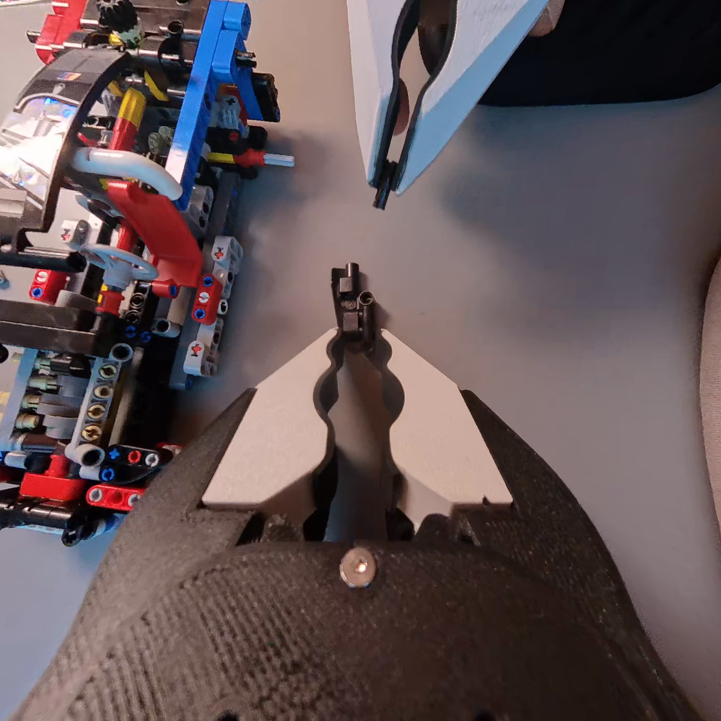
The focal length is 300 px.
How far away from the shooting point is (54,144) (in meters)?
0.099

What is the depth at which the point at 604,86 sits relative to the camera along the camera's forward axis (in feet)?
0.551

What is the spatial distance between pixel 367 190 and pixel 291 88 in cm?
8.5

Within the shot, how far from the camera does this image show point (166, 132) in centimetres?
15.7

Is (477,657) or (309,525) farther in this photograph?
(309,525)

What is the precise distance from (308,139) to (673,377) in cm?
23.3

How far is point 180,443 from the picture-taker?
0.490 ft

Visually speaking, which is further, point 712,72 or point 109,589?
point 712,72

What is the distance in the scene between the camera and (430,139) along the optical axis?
10.0 centimetres

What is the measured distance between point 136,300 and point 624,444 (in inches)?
9.26

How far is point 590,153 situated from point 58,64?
0.817 feet

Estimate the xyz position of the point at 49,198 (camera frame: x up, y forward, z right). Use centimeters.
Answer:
(5.2, 9.7, -10.0)

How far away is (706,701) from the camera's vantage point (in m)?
0.124

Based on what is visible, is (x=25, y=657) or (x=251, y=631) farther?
(x=25, y=657)

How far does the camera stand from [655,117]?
17.4 cm

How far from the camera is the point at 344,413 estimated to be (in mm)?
150

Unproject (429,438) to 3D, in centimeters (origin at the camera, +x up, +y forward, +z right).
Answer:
(-2.0, 7.9, 1.8)
